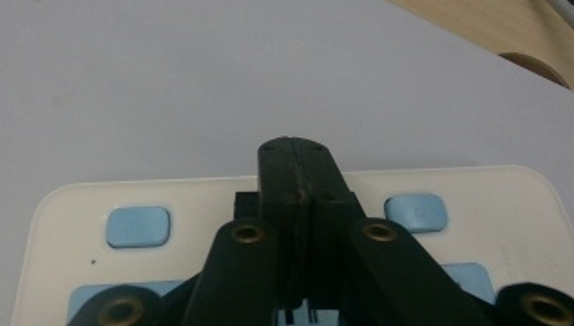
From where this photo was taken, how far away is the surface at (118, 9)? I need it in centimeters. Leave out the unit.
18.7

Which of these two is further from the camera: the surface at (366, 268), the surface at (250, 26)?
surface at (250, 26)

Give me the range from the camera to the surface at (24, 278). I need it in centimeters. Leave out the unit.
10.3

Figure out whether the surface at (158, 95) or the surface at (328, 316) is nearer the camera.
surface at (328, 316)

